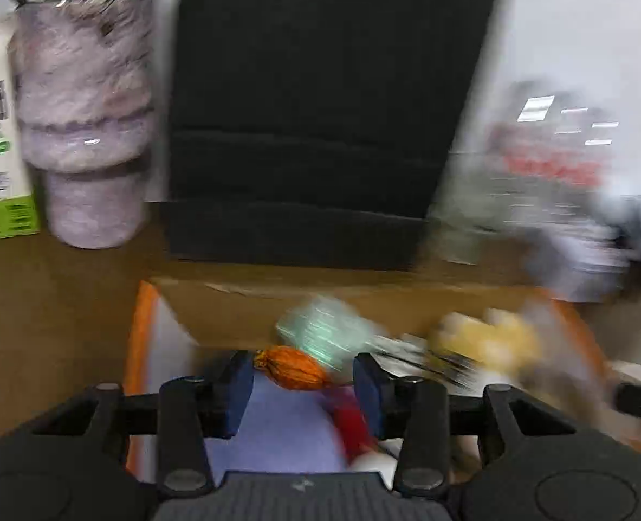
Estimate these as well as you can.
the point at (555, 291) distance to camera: 41.9 cm
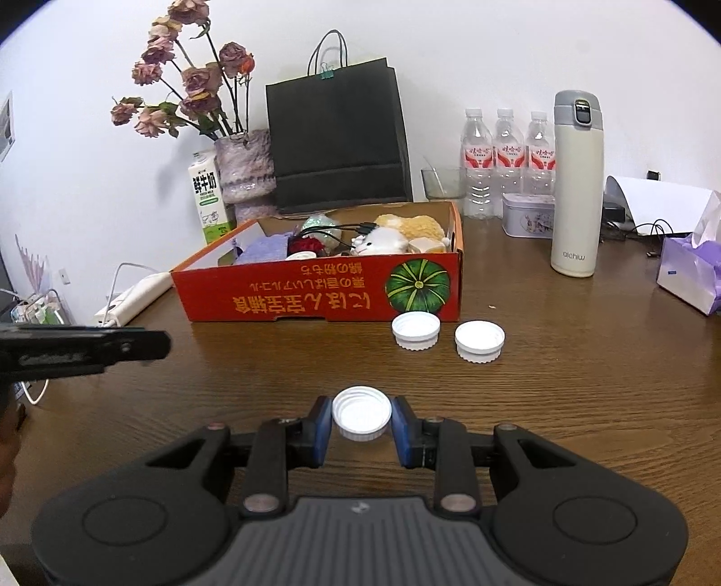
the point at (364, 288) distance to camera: 30.2 cm
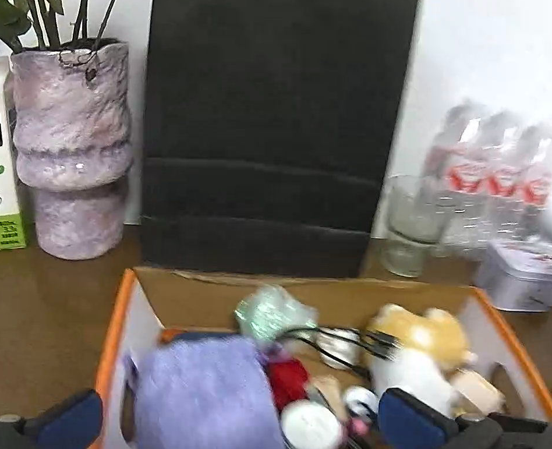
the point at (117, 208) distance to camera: 47.2 cm
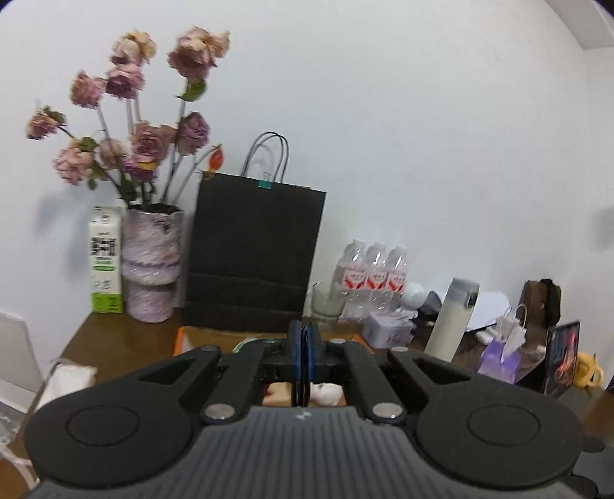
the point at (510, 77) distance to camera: 70.2 cm
